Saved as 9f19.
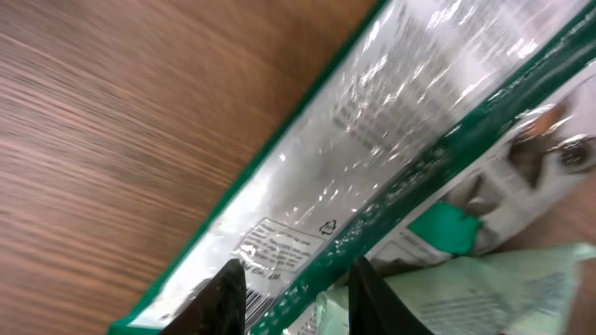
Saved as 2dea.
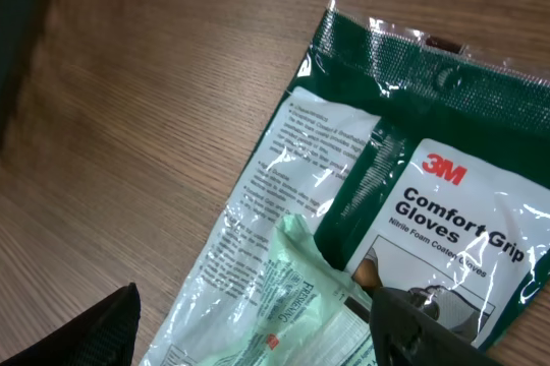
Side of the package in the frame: right.
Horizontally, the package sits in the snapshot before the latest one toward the right.
